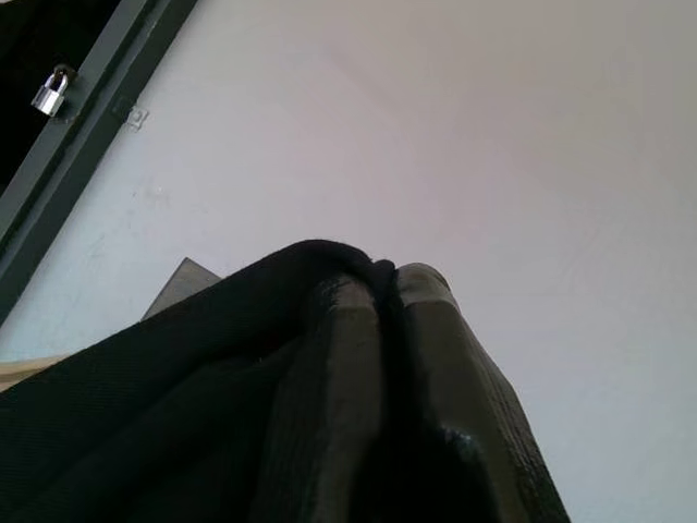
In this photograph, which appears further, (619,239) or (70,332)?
(70,332)

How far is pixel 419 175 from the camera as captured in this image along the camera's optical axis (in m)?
0.589

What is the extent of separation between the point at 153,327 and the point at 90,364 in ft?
0.042

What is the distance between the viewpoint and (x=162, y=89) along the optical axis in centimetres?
71.9

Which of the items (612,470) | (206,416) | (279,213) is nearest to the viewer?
(206,416)

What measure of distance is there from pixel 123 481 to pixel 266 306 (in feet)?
0.126

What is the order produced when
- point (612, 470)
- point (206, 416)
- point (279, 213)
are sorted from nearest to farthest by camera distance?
1. point (206, 416)
2. point (612, 470)
3. point (279, 213)

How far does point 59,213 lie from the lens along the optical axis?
713mm

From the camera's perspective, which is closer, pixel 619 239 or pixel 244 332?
pixel 244 332

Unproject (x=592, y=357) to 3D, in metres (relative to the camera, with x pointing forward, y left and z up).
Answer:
(0.510, -0.282, -0.119)

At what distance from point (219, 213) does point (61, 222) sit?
27.9 centimetres

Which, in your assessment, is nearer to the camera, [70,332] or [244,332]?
[244,332]

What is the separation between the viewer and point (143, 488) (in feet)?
0.239

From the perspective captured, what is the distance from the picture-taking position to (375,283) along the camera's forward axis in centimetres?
9.7

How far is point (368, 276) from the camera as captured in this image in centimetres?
9.8

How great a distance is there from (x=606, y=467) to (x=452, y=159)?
0.403m

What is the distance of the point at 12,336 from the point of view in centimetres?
74.3

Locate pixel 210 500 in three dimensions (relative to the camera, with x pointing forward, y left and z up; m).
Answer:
(0.073, 0.023, -0.041)

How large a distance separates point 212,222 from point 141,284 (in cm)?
15.8

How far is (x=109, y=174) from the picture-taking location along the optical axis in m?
0.725

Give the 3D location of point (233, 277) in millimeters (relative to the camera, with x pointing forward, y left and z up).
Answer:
(96, 26, -5)

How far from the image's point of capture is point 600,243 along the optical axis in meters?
0.523

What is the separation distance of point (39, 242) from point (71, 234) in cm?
4.6
